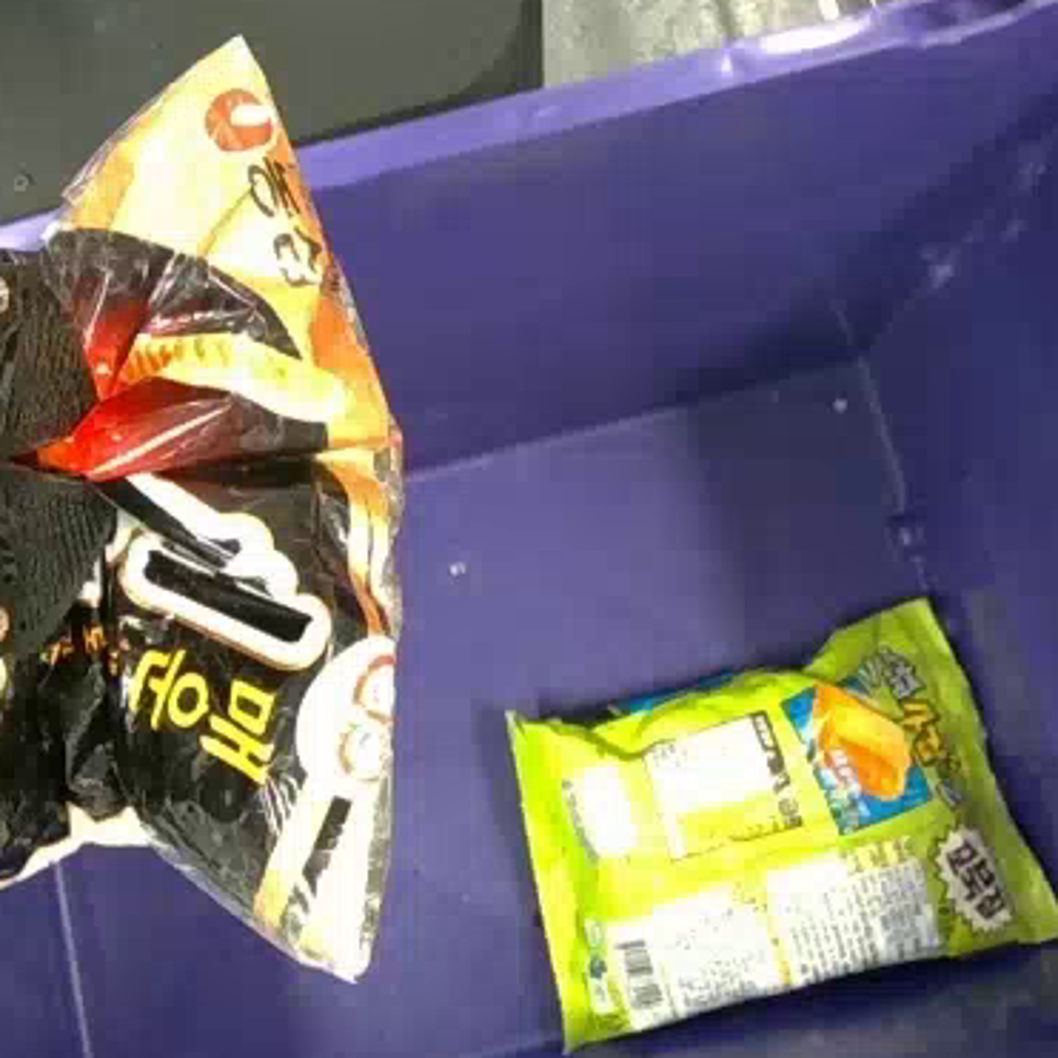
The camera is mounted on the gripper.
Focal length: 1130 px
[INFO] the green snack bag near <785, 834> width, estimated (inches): 3.6
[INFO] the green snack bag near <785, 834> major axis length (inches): 5.8
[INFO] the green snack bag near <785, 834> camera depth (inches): 13.5
